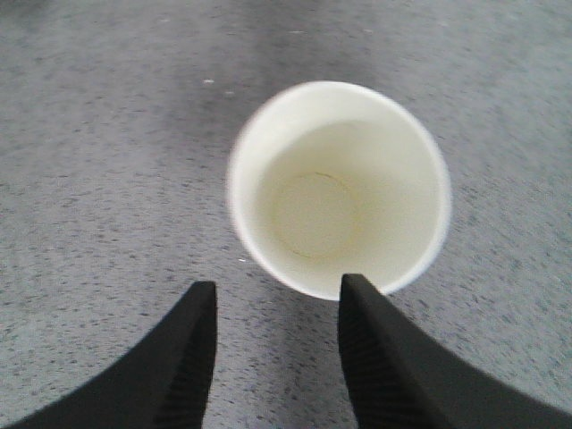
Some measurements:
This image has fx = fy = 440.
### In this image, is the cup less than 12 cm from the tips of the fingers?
No

